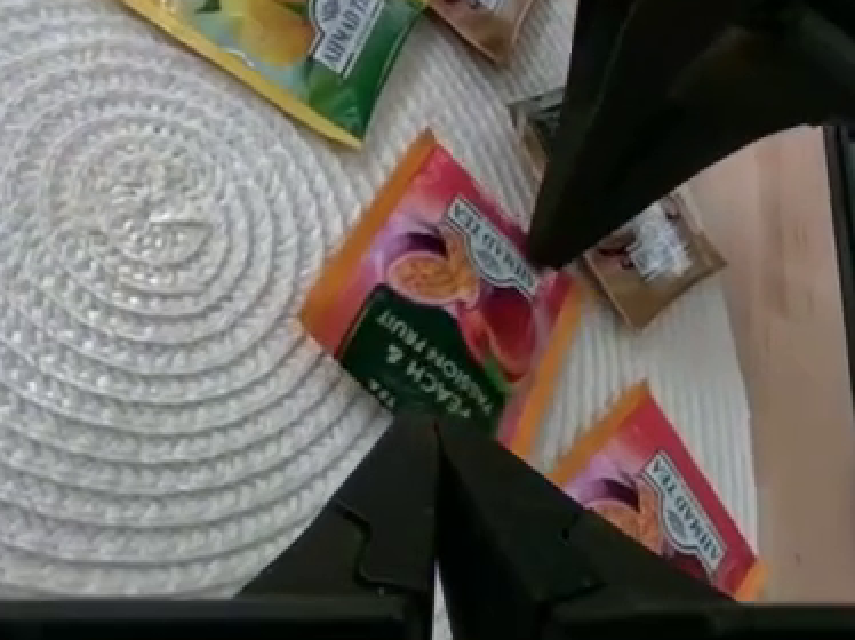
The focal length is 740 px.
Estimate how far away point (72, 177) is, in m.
0.150
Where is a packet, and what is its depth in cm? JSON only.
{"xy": [444, 321], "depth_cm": 17.9}
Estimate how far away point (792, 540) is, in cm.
23.4
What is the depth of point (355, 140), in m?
0.187
